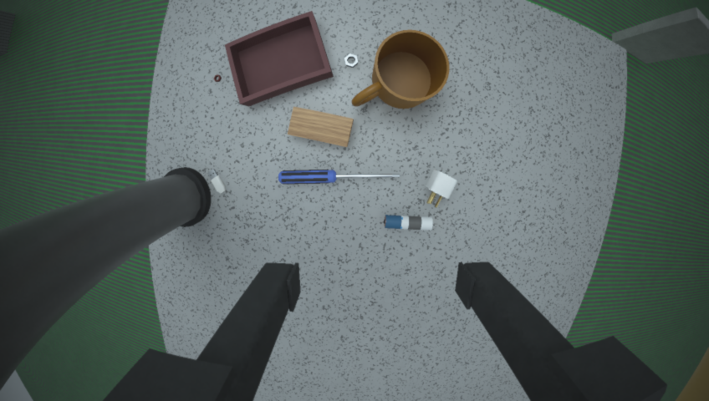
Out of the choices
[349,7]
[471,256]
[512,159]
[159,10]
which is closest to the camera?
[349,7]

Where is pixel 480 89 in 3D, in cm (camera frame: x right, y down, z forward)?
(17.6, -15.5, 37.5)

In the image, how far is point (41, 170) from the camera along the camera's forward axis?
1.135 meters

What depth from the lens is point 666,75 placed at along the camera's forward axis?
942 mm

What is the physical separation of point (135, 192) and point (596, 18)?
178.2 centimetres

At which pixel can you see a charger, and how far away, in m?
(440, 185), 0.367 m

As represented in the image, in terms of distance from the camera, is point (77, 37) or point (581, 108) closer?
point (581, 108)

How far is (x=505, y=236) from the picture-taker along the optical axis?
417 millimetres

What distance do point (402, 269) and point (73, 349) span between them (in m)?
2.738

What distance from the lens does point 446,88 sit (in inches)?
14.82

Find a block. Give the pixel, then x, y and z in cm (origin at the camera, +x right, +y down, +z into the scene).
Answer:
(320, 126), at (-4.3, -9.3, 36.8)

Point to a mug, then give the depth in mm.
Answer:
(406, 70), 369 mm

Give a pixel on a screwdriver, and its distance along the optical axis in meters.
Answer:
(320,176), 0.387 meters

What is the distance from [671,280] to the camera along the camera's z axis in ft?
3.932

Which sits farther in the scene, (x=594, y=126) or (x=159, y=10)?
(x=159, y=10)

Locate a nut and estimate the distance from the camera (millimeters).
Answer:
[349,57], 365 millimeters

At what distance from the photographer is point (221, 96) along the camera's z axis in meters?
0.384

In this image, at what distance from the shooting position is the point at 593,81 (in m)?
0.361

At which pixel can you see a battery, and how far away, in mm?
(408,222), 397 mm

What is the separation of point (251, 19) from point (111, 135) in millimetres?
1259

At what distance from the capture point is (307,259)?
43.0 cm

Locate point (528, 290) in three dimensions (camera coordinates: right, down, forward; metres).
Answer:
(0.296, 0.153, 0.436)

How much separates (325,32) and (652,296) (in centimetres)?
236.8
